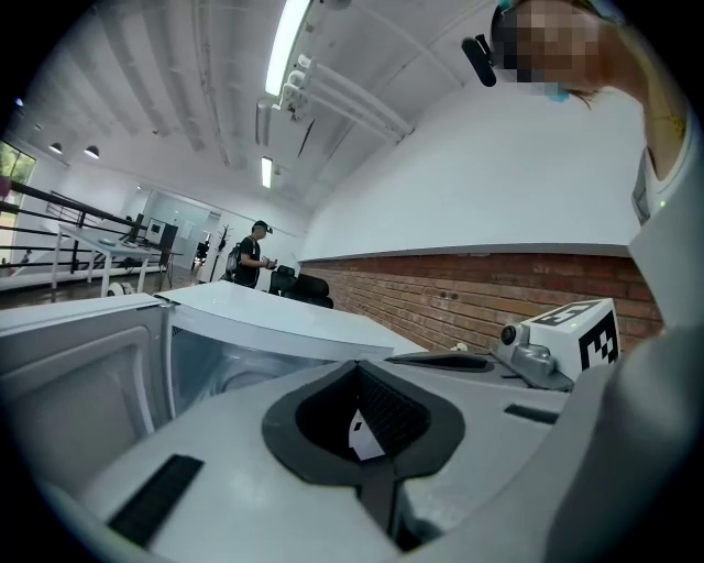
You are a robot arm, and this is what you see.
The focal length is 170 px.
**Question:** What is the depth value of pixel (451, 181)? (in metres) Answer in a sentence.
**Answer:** From the lens, pixel (451, 181) is about 0.821 m away.

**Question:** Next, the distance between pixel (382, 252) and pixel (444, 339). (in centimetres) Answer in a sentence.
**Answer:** The distance from pixel (382, 252) to pixel (444, 339) is 76.4 cm.

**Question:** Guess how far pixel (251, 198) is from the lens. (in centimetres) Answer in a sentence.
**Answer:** The depth of pixel (251, 198) is 374.2 cm.

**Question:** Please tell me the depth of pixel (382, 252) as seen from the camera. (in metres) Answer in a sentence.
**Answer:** Along the camera's viewing axis, pixel (382, 252) is 1.272 m out.

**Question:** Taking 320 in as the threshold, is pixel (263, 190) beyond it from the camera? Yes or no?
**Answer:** no

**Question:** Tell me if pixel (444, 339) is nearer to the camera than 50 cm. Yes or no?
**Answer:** no

